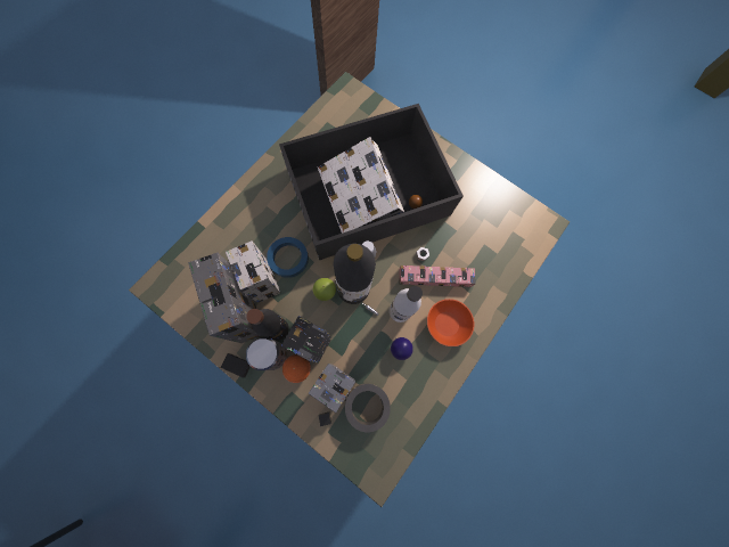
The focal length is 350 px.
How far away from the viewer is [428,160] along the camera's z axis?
102.2 cm

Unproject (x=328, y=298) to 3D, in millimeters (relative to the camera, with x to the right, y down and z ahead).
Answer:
(-92, 63, 911)

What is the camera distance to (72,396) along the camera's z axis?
1.67 meters

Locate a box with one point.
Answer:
[360, 187]

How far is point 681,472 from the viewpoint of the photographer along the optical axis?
168.9 centimetres

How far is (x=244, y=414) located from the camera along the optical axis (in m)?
1.68

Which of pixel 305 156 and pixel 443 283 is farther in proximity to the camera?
pixel 305 156

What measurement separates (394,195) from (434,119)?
1494mm

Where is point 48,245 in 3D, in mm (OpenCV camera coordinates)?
(-1657, -146, 1858)

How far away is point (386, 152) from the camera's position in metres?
1.07

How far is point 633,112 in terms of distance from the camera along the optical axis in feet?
7.31

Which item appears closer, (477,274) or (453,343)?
(453,343)

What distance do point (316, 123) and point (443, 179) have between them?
0.44 m

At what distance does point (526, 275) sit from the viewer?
38.95 inches

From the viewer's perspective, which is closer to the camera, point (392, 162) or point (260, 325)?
point (260, 325)

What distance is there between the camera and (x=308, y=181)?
1.03 meters

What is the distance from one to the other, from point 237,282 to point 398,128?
25.10 inches

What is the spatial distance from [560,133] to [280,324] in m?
2.17
